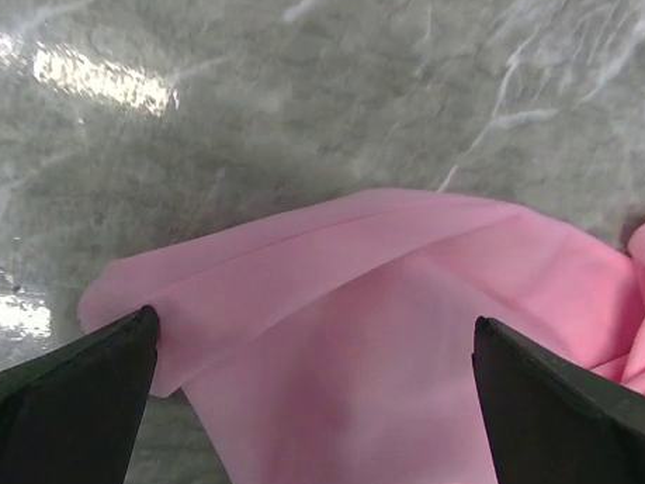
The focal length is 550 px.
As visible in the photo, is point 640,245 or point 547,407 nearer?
point 547,407

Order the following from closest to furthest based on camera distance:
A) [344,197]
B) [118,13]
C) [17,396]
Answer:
[17,396] → [118,13] → [344,197]

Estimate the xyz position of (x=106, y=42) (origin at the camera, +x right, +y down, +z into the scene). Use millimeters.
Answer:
(-63, -57, 162)

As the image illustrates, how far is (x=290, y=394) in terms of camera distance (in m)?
0.181

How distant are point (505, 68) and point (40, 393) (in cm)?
18.1

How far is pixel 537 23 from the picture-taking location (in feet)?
0.662

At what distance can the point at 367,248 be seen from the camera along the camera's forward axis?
0.587 feet

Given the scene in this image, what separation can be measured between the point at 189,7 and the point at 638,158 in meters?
0.184

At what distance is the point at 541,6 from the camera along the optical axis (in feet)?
0.660

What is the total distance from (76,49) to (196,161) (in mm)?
45

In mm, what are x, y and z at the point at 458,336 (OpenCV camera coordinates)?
(49, 34, 195)

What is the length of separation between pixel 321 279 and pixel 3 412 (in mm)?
104

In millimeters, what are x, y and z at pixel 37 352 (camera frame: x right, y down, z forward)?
(-87, 34, 169)

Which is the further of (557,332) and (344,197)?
(557,332)

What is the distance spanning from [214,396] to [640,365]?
0.546 ft

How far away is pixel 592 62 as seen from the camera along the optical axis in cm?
21.1

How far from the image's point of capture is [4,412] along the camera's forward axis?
8.3 cm

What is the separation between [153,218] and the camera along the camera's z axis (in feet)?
0.567

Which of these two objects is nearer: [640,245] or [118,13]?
[118,13]

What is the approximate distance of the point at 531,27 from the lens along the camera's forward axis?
201mm

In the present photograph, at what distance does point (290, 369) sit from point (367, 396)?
0.028 meters

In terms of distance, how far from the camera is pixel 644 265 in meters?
0.220

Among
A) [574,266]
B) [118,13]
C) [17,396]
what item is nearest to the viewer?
[17,396]
